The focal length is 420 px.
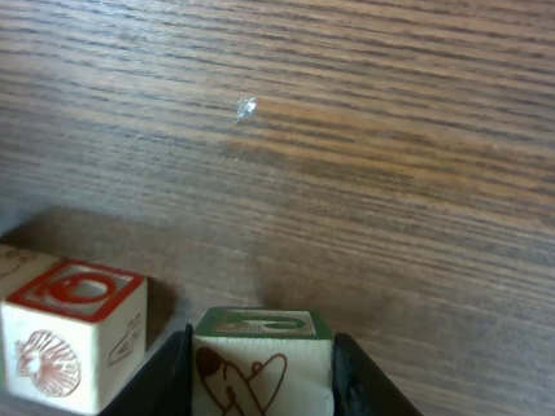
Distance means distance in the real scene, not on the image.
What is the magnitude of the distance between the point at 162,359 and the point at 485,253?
0.08 metres

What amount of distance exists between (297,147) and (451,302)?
0.06 metres

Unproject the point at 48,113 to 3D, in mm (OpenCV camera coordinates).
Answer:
(-69, -28, 123)

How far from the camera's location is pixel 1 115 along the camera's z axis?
0.12 m

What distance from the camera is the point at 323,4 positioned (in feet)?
0.33

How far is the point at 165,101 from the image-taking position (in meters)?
0.12

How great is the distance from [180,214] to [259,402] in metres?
0.06

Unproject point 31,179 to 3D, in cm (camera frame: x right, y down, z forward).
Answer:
(-7.8, -0.9, 13.0)

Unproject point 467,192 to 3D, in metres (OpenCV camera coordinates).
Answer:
(0.048, -0.004, 0.108)

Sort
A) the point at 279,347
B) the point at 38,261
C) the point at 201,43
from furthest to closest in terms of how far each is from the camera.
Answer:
the point at 38,261
the point at 201,43
the point at 279,347

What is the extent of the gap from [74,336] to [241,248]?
0.05m

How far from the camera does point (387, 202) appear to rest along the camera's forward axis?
0.11 metres

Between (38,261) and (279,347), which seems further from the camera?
(38,261)

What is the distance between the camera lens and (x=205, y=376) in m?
0.09

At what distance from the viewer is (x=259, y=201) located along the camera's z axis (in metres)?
0.12

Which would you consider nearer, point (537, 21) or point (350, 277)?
point (537, 21)

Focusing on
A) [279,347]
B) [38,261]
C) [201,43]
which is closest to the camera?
[279,347]

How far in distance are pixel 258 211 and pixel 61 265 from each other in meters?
0.07

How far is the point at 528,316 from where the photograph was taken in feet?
0.38

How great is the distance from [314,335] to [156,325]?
0.07 meters

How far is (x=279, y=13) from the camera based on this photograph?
0.10 m

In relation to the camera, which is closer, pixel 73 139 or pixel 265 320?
pixel 265 320

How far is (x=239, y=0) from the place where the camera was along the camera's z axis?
0.342 feet
